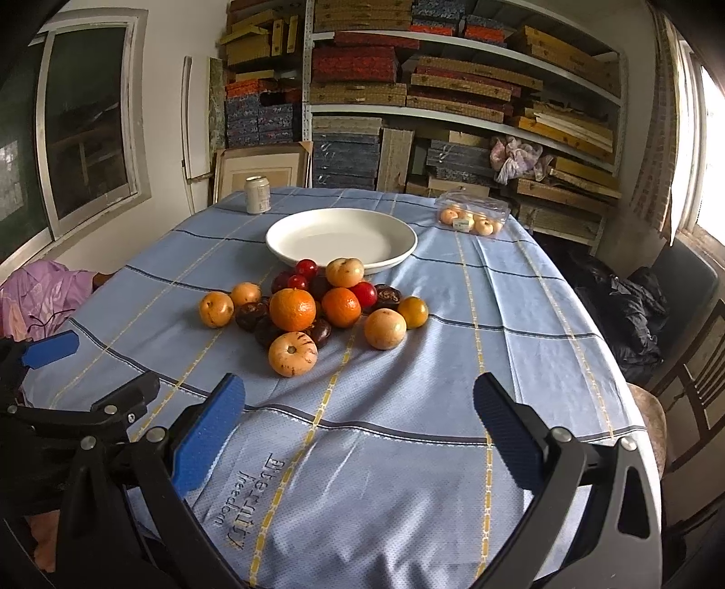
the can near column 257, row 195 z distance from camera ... 61.1 centimetres.
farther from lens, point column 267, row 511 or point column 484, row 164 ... Point column 484, row 164.
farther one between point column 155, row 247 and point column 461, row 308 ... Point column 155, row 247.
